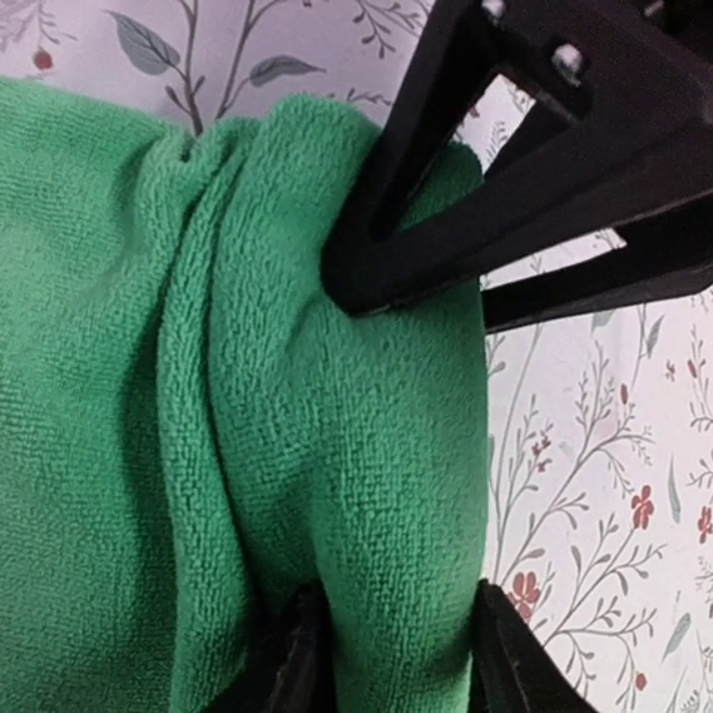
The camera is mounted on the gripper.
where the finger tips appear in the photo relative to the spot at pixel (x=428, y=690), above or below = Above.
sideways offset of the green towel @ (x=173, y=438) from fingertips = 42 mm to the left.
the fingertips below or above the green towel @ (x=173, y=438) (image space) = Below.
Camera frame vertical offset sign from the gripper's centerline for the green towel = Up.
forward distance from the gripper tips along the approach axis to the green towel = 9 mm.
